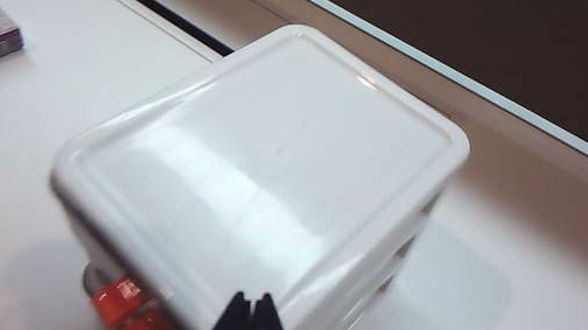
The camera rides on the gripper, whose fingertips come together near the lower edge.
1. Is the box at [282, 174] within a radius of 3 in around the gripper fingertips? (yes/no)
No.
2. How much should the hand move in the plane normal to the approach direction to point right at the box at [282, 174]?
0.1 in left, then 2.9 in down.
